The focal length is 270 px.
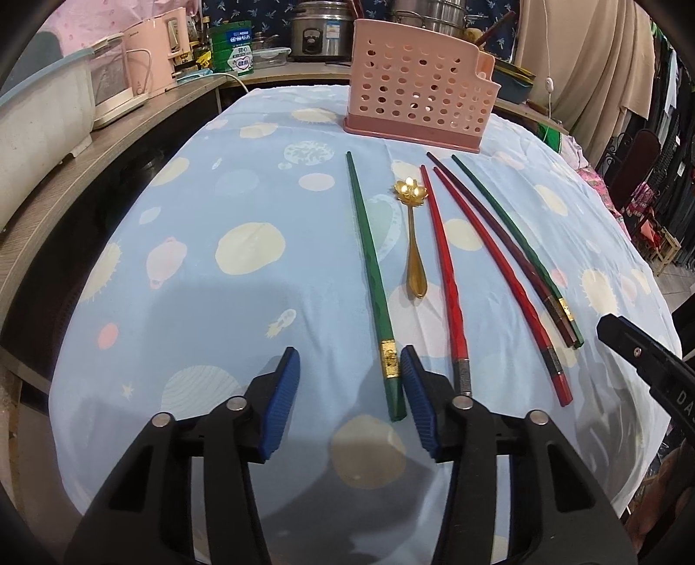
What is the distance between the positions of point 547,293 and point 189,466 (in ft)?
0.75

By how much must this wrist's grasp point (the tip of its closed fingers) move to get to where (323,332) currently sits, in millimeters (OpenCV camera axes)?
(-12, -9, 4)

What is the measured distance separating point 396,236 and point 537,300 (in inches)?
4.53

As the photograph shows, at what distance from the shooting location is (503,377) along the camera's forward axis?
12.3 centimetres

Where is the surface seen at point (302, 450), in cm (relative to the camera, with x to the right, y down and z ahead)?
(-2.0, 7.3, 9.9)

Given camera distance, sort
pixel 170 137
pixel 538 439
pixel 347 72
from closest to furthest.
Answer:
1. pixel 538 439
2. pixel 170 137
3. pixel 347 72

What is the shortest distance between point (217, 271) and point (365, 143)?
0.21 m

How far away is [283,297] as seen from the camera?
0.477ft

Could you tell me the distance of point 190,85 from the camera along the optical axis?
0.42 meters

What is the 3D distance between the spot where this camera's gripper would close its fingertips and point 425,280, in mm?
64

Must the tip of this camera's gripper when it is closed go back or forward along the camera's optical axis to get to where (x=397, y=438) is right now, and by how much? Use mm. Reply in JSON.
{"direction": "back", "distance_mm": 26}

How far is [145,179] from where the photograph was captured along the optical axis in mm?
428

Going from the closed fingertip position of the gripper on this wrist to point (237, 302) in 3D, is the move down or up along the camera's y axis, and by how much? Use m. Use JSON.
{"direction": "up", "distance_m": 0.023}

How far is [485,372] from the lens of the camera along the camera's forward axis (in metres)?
0.12

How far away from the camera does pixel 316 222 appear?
0.18 metres

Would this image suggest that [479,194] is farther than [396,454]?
Yes

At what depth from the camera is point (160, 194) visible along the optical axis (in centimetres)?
20.2

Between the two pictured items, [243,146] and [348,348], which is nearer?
[348,348]

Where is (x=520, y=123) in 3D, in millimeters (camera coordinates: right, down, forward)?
(597, -549, 662)

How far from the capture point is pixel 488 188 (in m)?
0.24

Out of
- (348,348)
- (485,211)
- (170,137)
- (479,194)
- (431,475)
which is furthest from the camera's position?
(170,137)

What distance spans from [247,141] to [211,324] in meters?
0.23

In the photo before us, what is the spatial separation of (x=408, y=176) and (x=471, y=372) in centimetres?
18.2

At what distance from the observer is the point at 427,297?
0.500 ft

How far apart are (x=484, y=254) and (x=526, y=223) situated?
8.3 cm

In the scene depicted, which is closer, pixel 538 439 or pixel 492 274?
pixel 538 439

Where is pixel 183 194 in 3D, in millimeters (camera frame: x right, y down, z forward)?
(-150, -79, 200)
